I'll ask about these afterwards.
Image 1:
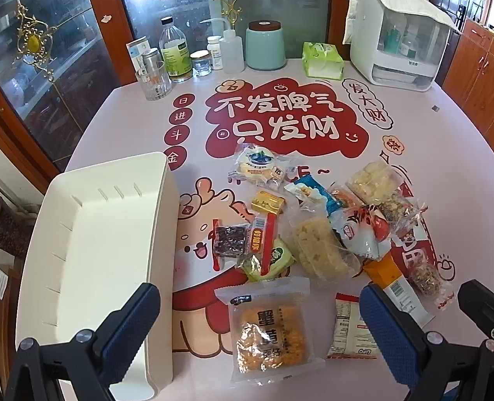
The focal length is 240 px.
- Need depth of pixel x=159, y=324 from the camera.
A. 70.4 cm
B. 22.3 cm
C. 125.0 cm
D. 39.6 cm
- B
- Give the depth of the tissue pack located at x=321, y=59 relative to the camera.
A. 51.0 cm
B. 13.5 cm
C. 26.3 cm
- A
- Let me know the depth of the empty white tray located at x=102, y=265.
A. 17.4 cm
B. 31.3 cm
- B
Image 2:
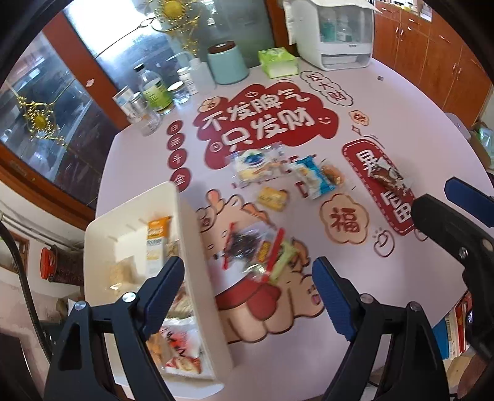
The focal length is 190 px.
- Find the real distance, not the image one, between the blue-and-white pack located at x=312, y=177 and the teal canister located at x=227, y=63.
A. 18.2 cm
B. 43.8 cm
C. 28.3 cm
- B
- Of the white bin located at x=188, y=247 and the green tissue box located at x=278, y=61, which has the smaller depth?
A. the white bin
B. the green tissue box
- A
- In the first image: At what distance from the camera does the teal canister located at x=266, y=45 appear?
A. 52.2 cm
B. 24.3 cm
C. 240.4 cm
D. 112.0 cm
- A
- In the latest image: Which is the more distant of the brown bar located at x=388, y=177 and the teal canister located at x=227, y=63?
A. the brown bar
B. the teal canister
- B
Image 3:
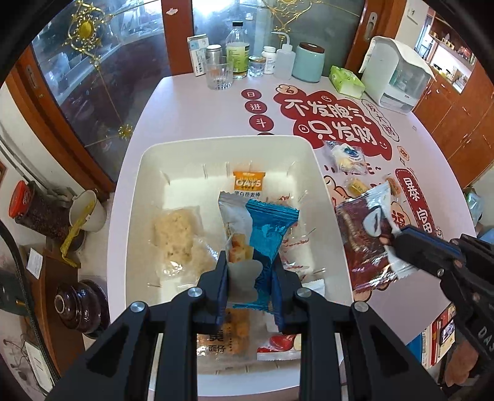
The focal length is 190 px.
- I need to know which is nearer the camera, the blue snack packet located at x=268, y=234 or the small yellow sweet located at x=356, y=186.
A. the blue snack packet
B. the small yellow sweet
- A
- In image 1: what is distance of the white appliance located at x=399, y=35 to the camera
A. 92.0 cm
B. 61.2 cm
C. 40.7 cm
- C
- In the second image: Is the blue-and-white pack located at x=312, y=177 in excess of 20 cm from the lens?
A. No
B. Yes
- B
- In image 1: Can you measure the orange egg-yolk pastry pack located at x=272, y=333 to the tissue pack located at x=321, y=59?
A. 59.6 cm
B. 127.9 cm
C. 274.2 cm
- A
